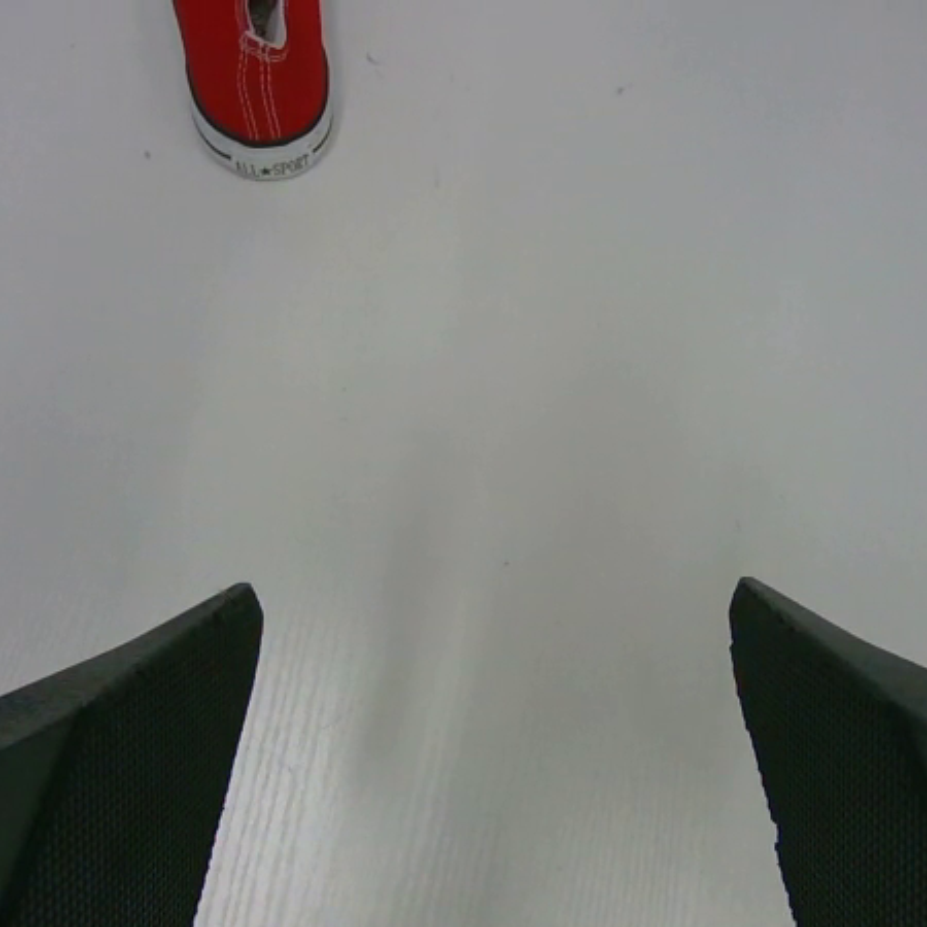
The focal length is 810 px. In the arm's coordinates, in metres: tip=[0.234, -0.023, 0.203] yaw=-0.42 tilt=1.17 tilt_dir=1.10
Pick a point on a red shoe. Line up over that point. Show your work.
Red shoe: pixel (254, 52)
Where the gripper would land: (434, 676)
Error right in the picture ≈ -0.081 m
Error up in the picture ≈ 0.242 m
Picture right, in the arm's axes = (cos(yaw), sin(yaw)) = (cos(-0.42), sin(-0.42)) = (0.913, -0.408)
Picture up, in the arm's axes = (-sin(yaw), cos(yaw)) = (0.408, 0.913)
Move = error right * picture right + error up * picture up = -0.081 * (0.913, -0.408) + 0.242 * (0.408, 0.913) = (0.025, 0.254) m
New position = tip + move = (0.234, -0.023) + (0.025, 0.254) = (0.259, 0.231) m
Length of the move = sqrt(0.025^2 + 0.254^2) = 0.255 m
Lined up already (within 0.02 m)? 0.255 >= 0.02, so no
